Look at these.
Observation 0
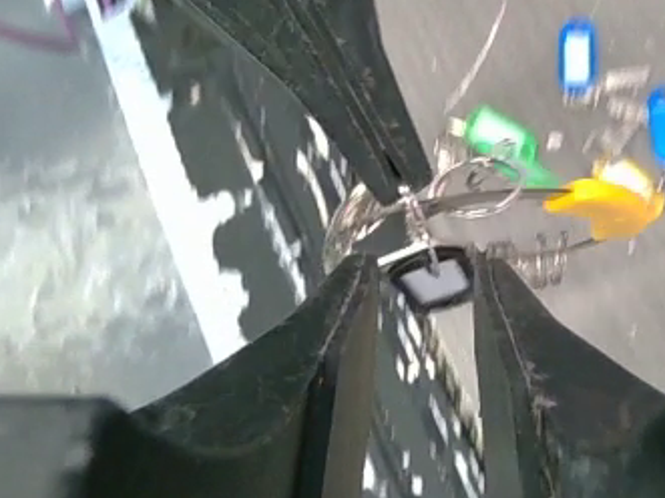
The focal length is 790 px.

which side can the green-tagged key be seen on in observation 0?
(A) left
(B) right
(B) right
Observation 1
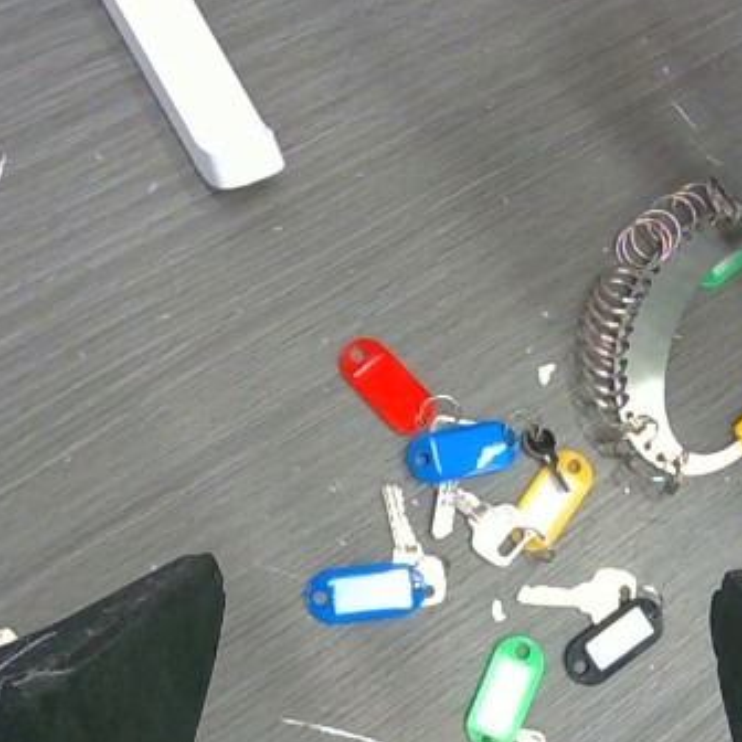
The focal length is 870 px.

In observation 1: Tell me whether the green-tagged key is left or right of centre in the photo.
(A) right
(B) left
(A) right
